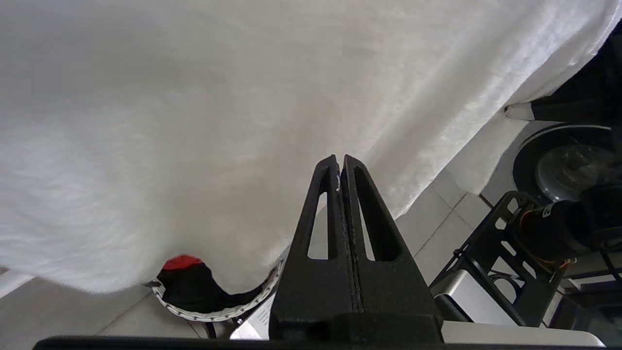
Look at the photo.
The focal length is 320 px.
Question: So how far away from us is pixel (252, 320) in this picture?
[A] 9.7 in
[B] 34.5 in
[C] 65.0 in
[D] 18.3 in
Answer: B

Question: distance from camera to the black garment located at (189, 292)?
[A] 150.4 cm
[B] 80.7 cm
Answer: B

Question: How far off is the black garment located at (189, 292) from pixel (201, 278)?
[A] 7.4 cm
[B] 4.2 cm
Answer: B

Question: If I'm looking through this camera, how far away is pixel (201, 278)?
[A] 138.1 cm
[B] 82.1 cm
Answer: B

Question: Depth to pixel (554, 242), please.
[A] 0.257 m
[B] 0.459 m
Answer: B

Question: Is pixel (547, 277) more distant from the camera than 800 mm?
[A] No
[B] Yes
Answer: A

